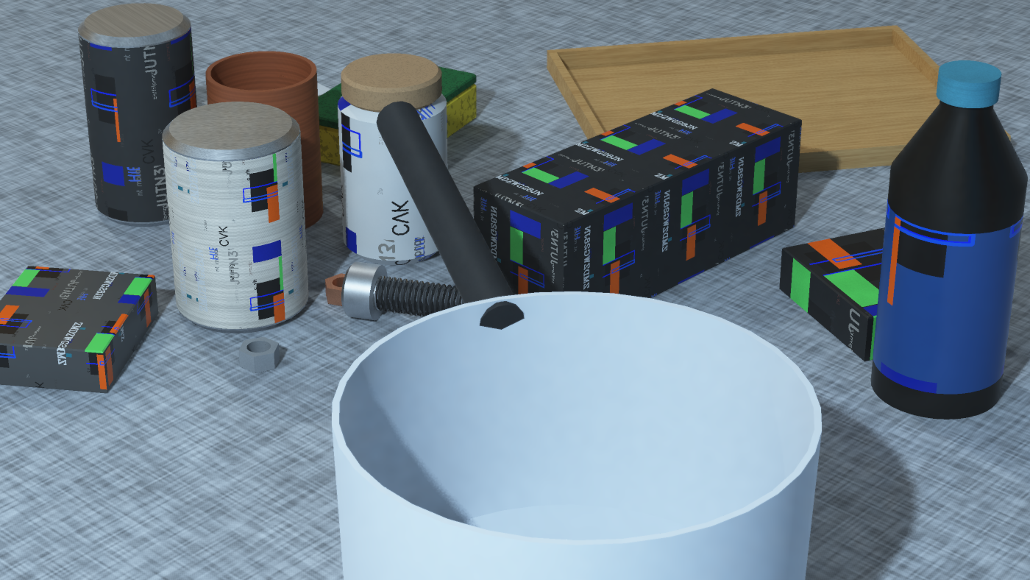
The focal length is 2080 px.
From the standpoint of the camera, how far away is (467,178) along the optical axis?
132.2 centimetres

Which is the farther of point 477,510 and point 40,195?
point 40,195

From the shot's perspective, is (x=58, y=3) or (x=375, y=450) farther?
(x=58, y=3)

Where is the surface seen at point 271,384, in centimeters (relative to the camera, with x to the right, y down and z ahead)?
(-12.8, 5.0, 109.2)

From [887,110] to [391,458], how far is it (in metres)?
0.613

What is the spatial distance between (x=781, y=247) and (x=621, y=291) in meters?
0.131

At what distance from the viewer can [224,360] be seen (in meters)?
1.115

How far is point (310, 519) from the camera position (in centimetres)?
98.0

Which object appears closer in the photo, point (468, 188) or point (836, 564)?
point (836, 564)

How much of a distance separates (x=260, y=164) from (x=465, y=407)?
22.1 cm

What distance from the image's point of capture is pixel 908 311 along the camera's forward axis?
104.3 cm

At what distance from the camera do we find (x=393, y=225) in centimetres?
119.6

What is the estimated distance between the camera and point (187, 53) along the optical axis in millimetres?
1229

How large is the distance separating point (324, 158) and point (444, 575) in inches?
23.37

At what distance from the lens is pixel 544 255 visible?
3.673 feet

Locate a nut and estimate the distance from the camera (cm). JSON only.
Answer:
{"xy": [259, 355], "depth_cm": 109.9}

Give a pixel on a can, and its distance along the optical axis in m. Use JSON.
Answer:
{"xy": [134, 104], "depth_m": 1.218}

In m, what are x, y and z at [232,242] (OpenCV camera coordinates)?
(-0.151, -0.025, 1.111)

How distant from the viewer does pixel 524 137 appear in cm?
138.1
